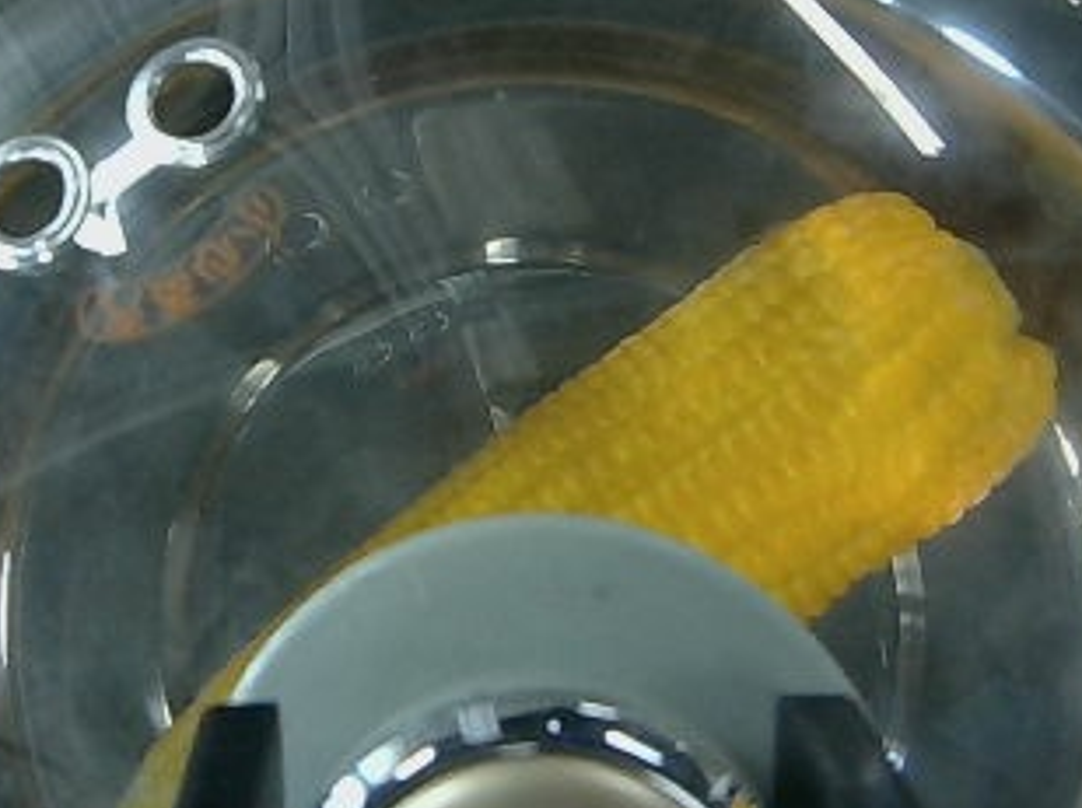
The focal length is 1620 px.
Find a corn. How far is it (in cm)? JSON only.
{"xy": [814, 404], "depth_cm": 23.0}
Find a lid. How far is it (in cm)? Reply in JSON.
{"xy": [327, 264], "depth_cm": 28.0}
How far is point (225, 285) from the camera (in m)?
0.27
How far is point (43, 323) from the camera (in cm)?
25.0
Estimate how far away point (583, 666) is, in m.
0.15
